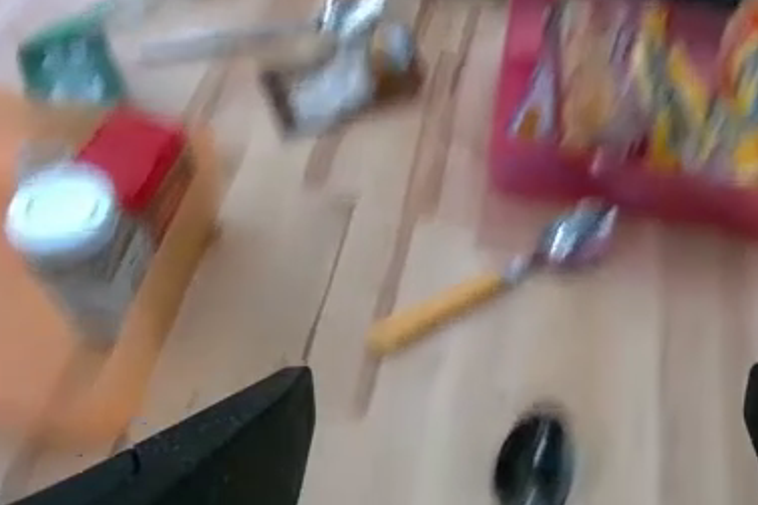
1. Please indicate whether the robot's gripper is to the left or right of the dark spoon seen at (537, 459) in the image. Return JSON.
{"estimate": "left"}
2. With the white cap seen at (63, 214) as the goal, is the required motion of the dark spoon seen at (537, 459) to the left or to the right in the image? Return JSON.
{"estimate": "left"}
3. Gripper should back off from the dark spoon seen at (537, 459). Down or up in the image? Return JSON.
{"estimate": "up"}
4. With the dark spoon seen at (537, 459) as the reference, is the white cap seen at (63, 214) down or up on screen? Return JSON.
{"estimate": "up"}
